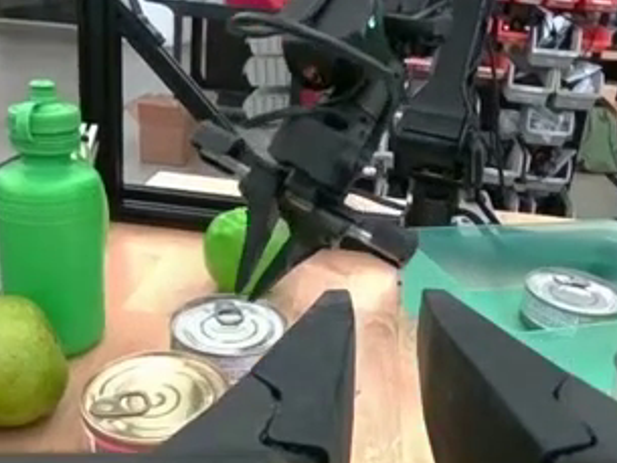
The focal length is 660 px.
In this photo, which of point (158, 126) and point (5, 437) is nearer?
point (5, 437)

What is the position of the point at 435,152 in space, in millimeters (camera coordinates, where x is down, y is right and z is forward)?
(-79, 127, 648)

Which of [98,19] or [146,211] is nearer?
[98,19]

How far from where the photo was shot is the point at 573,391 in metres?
0.07

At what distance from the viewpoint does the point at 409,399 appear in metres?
0.47

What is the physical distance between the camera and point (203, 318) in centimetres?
48.9

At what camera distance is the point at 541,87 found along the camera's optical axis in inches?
83.12

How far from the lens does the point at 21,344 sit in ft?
1.28

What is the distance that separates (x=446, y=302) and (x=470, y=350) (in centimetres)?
2.0

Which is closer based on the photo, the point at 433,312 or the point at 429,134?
the point at 433,312

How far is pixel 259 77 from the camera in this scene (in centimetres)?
274.0

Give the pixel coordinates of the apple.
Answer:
[235,243]

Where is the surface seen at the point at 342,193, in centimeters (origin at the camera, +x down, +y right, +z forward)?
(-2.7, 2.4, 45.4)

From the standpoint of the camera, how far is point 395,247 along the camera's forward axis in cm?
45.5

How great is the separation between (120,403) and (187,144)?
9.926ft

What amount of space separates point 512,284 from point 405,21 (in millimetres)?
286

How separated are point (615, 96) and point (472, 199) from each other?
1731mm

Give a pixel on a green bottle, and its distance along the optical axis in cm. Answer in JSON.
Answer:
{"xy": [49, 233], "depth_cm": 44.3}

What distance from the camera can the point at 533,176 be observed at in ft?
7.36
